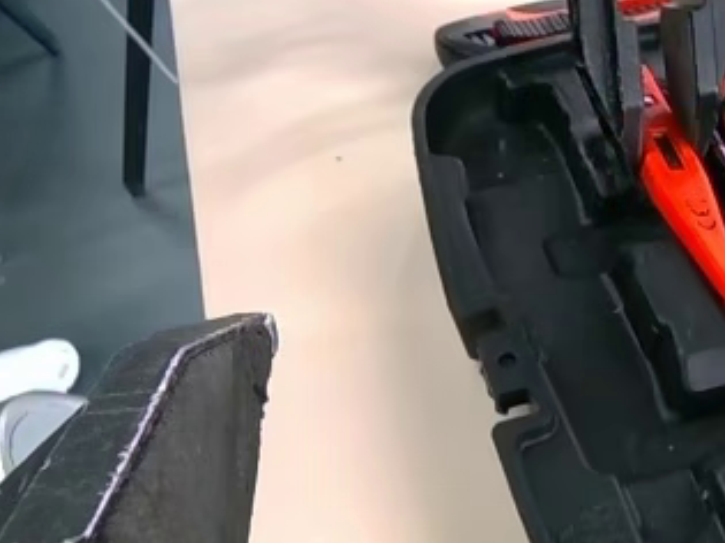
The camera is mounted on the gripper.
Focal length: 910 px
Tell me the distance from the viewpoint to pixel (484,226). 29.5 centimeters.
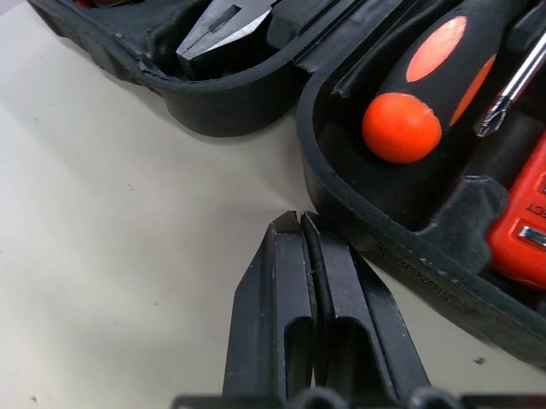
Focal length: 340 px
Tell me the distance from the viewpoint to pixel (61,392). 9.0 centimeters.
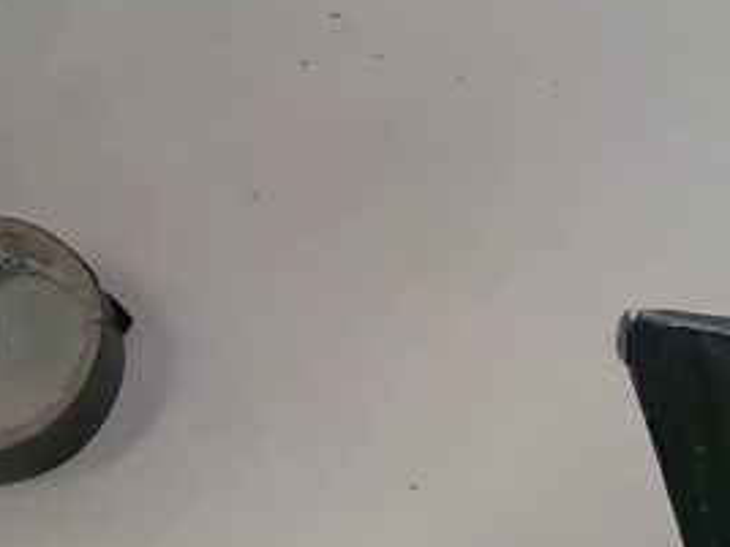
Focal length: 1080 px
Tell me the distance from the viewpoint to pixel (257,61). 24.3 centimeters.
